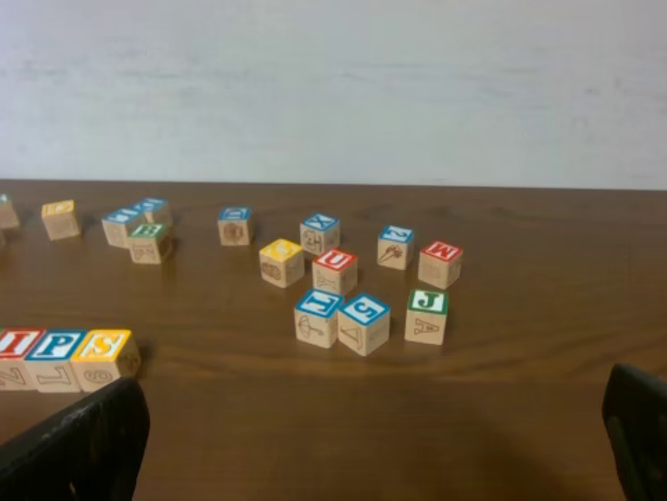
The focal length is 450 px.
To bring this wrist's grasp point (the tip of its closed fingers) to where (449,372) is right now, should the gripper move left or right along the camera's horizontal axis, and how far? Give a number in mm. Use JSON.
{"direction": "right", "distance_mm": 79}

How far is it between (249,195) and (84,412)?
53.0 centimetres

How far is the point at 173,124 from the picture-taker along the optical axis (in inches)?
23.70

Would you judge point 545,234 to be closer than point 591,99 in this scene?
Yes

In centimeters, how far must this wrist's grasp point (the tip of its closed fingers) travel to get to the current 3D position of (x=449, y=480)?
19.8

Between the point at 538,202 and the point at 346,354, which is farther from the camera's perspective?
the point at 538,202

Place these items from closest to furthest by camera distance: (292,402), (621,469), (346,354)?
(621,469)
(292,402)
(346,354)

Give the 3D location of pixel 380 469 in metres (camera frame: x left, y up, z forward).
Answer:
(-0.028, -0.129, 0.264)

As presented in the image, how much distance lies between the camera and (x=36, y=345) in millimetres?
319

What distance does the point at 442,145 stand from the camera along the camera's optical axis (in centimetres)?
59.3

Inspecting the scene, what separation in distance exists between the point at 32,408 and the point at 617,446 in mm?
347

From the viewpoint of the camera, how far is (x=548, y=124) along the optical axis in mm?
570

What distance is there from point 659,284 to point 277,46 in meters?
0.491

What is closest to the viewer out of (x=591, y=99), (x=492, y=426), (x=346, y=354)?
(x=492, y=426)

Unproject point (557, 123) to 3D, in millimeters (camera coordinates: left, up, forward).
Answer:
(-294, 167, 568)

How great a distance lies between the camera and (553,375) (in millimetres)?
320

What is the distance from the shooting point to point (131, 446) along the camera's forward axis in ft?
0.292

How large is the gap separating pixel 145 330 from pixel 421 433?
233 mm

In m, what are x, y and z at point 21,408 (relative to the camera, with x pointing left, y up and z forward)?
(0.206, -0.105, 0.312)

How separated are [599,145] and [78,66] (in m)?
0.676

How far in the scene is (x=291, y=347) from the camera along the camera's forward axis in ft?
1.161

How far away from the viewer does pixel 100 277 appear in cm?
44.2

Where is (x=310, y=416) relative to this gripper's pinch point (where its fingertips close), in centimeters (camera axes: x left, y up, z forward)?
(2.1, -7.5, 20.3)

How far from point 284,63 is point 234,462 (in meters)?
0.454

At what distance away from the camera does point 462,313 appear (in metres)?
0.382

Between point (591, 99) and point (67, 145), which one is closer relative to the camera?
point (591, 99)

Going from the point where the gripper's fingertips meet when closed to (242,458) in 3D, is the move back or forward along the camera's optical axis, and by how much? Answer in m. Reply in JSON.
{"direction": "forward", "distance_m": 0.180}
